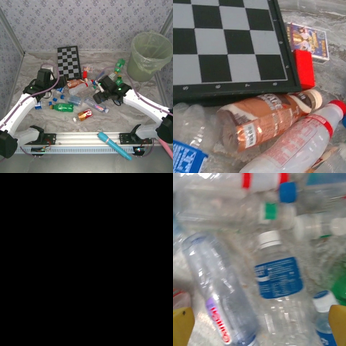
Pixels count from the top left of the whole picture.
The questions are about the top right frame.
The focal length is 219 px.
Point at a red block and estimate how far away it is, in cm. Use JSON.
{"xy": [304, 68], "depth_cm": 33.2}
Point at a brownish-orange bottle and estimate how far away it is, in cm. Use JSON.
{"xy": [266, 121], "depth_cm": 25.3}
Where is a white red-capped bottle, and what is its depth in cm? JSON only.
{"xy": [288, 159], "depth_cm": 24.7}
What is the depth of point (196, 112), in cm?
23.6
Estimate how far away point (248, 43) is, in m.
0.305
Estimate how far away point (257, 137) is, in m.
0.247
